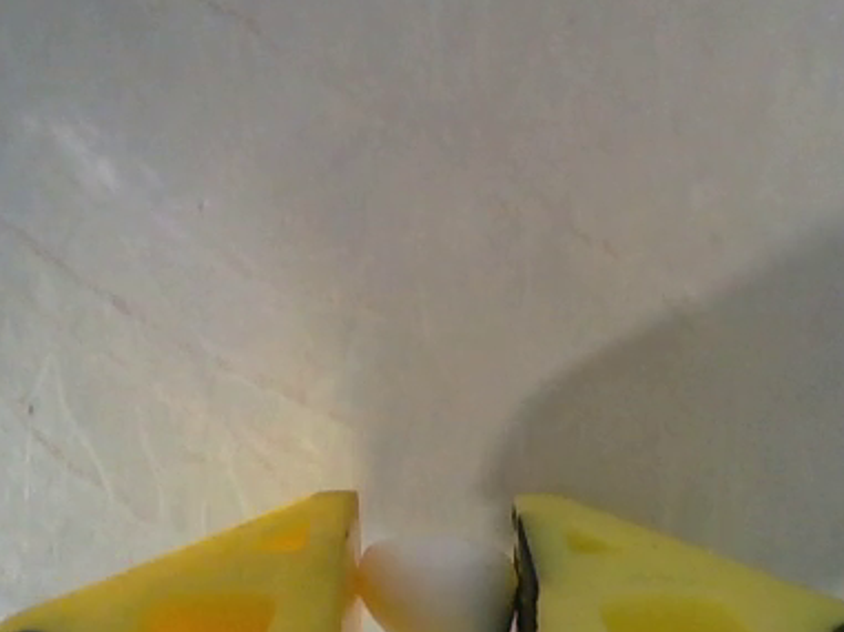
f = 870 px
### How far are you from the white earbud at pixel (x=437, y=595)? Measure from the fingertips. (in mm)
9

